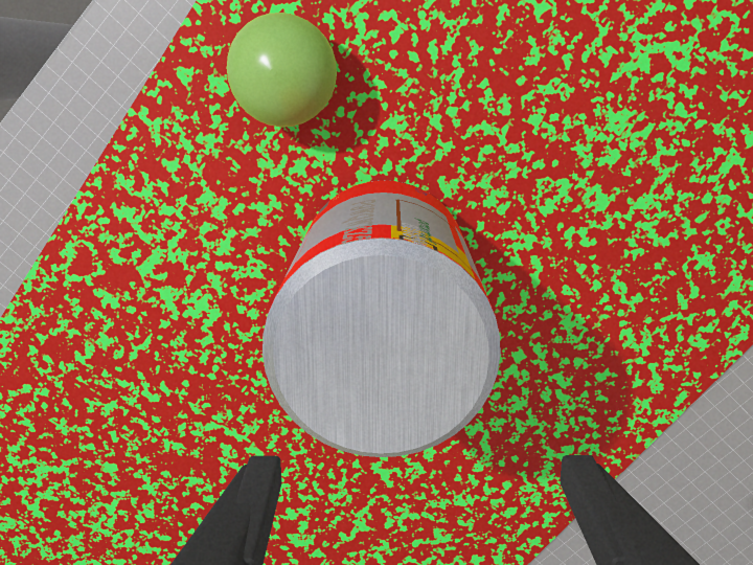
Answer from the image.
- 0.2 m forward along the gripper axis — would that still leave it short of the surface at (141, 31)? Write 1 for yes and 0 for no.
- 0
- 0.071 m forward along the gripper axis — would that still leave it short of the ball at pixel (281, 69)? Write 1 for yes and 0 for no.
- 1
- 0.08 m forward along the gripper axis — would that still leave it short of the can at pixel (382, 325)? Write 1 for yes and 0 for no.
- 0
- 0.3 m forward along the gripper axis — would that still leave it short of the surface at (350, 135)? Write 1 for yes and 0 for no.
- 0
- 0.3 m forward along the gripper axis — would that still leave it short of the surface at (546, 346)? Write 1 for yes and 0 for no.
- 0
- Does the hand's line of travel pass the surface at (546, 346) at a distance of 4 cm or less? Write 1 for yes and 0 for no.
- 0
